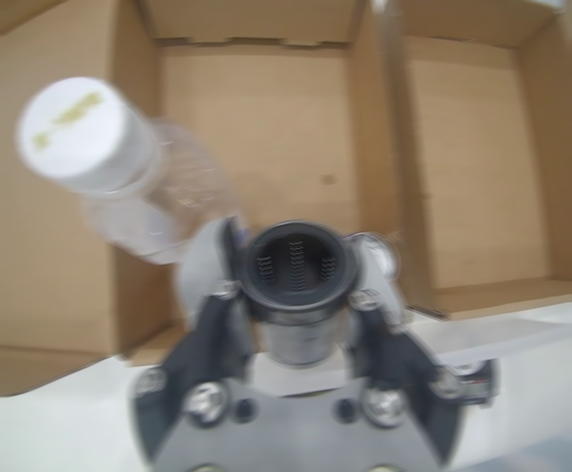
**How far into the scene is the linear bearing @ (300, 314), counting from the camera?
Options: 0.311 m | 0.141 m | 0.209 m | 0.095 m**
0.095 m

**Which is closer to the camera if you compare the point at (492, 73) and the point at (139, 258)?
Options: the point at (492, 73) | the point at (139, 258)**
the point at (139, 258)

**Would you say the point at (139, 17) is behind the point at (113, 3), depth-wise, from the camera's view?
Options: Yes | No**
Yes

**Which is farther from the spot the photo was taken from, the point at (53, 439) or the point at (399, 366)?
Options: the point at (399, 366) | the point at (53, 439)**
the point at (53, 439)

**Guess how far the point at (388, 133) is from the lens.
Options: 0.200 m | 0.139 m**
0.200 m

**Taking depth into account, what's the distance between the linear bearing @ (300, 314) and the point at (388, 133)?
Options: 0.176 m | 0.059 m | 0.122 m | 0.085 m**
0.176 m

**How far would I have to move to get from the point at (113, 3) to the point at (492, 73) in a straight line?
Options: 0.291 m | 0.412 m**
0.412 m

